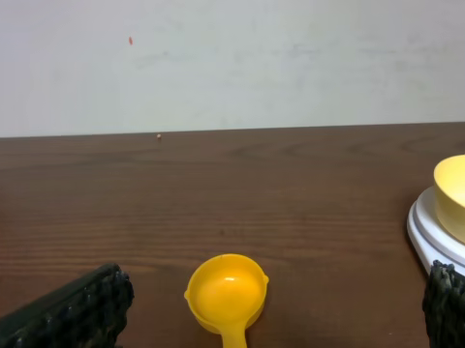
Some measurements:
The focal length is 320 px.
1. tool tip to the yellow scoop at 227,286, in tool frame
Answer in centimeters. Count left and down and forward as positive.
4.7, 14.3, 13.8
